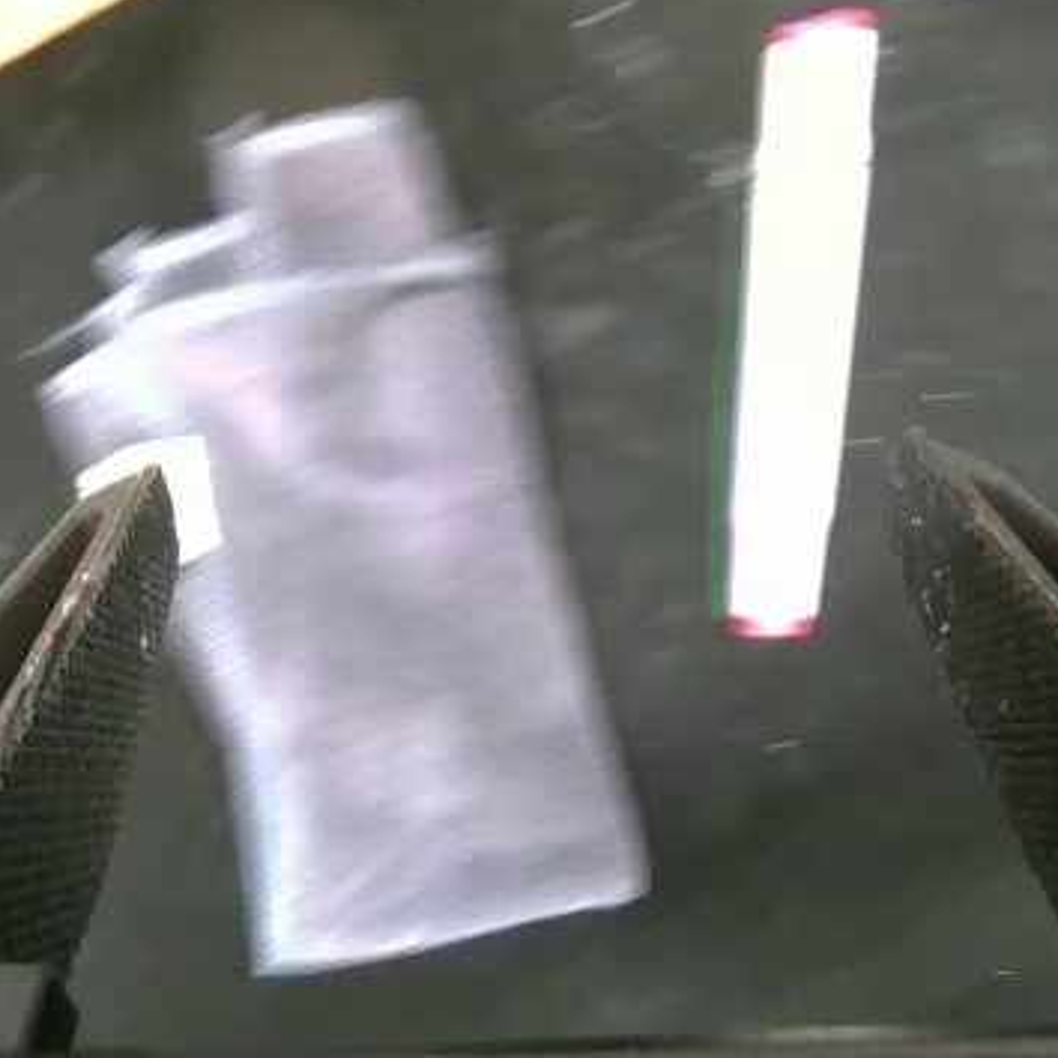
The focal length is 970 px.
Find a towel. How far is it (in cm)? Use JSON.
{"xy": [384, 667], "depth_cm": 21.6}
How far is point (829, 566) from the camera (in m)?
0.250
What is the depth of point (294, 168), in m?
0.215
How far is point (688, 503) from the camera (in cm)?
24.8
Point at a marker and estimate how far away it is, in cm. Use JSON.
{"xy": [802, 312], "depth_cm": 24.3}
